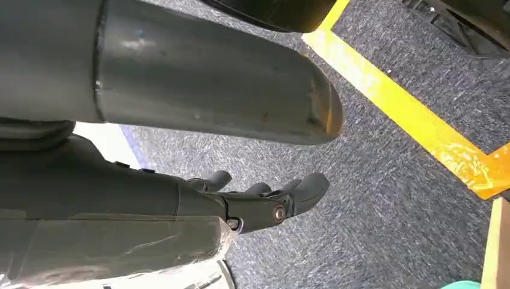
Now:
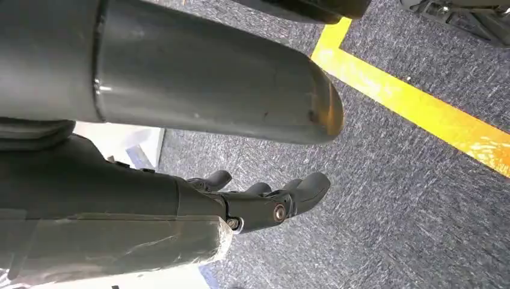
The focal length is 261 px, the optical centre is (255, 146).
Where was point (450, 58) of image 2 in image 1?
[429, 57]
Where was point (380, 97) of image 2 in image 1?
[361, 85]
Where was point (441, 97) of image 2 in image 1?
[414, 94]
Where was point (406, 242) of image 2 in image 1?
[360, 220]
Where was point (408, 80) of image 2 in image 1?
[388, 73]
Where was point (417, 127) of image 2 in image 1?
[388, 119]
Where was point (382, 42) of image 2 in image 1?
[371, 31]
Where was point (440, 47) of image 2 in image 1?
[422, 46]
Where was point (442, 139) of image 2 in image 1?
[408, 133]
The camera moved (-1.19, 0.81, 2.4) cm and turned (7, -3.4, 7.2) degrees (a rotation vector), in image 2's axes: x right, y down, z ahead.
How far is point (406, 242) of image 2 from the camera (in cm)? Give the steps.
Match in image 1: (360, 220)
Lens distortion: small
Corrected for the turn = (360, 220) rotated by (-7, 3.4, -7.2) degrees = (394, 242)
Parallax in x = 394 − 406 = -12 px
Pixels from centre = 394 − 255 = 139 px
Depth = (focal length × move right − pixels from centre × move ahead) / parallax = (261 × (-1.19) − 139 × 2.4) / (-12) = (-310.59 − 333.6) / (-12) = -644.19 / (-12) = 53.7 cm
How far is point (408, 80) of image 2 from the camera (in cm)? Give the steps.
Match in image 1: (388, 73)
Lens distortion: small
Corrected for the turn = (388, 73) rotated by (-7, 3.4, -7.2) degrees = (395, 88)
Parallax in x = 395 − 408 = -13 px
Pixels from centre = 395 − 255 = 140 px
Depth = (focal length × move right − pixels from centre × move ahead) / parallax = (261 × (-1.19) − 140 × 2.4) / (-13) = (-310.59 − 336) / (-13) = -646.59 / (-13) = 49.7 cm
